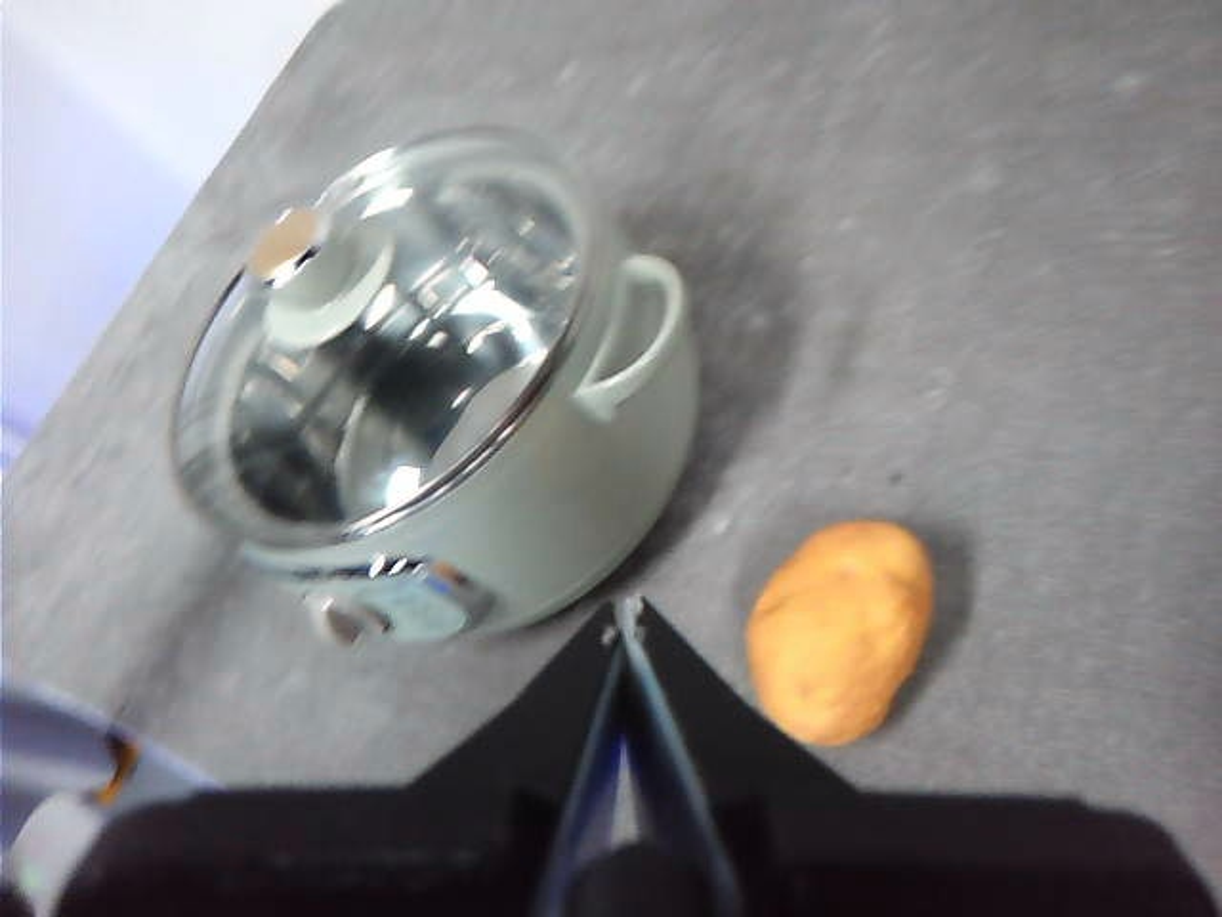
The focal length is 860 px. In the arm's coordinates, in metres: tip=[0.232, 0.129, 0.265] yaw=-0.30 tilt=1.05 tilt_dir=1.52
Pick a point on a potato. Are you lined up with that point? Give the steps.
Potato: at (841, 627)
Where the gripper would land if it went straight down: (888, 897)
Gap right in the picture ≈ 0.006 m, ignoring height (the point only appears left of the landing spot because of the viewpoint)
Gap up in the picture ≈ 0.082 m
Picture right, in the arm's axes = (cos(yaw), sin(yaw)) = (cos(-0.30), sin(-0.30)) = (0.955, -0.296)
Picture up, in the arm's axes = (-sin(yaw), cos(yaw)) = (0.296, 0.955)
Move = gap right × picture right + gap up × picture up = 0.006 × (0.955, -0.296) + 0.082 × (0.296, 0.955) = (0.030, 0.077) m
New position = tip + move = (0.232, 0.129) + (0.030, 0.077) = (0.262, 0.206) m
Length of the move = √(0.030² + 0.077²) = 0.083 m
Lined up (within 0.02 m)? 0.083 ≥ 0.02, so no
